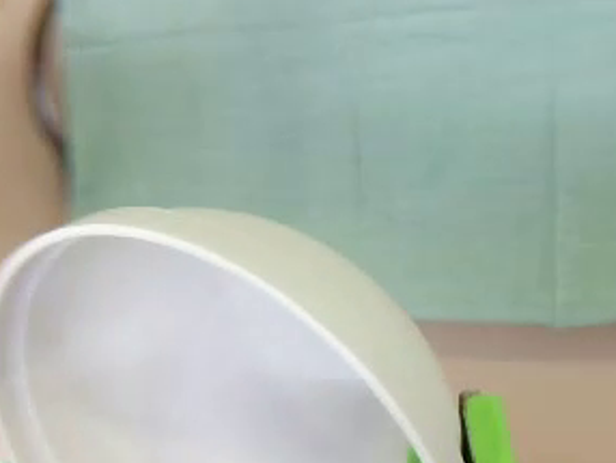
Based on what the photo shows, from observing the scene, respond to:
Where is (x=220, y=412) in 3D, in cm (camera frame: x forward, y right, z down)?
(17.6, -2.1, 4.1)

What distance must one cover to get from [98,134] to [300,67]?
0.479ft

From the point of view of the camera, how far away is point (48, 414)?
180 mm

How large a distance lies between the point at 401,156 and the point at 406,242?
4.8cm

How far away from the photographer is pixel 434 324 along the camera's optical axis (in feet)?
1.452

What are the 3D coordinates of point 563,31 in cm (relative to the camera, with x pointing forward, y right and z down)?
(37.9, 13.0, -10.4)

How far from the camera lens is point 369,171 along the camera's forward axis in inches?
17.10

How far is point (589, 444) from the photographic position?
423 millimetres

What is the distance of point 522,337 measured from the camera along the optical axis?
1.395 ft

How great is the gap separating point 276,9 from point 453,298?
191mm

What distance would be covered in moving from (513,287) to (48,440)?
11.23 inches

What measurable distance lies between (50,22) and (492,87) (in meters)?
0.299

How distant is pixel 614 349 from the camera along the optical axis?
408 mm

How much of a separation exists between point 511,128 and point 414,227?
0.254 ft

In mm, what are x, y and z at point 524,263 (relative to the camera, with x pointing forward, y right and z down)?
(407, 116, 18)

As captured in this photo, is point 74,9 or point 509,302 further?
point 74,9

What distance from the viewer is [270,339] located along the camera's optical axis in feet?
0.525

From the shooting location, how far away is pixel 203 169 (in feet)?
1.547

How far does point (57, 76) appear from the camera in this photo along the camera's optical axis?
50.6 centimetres
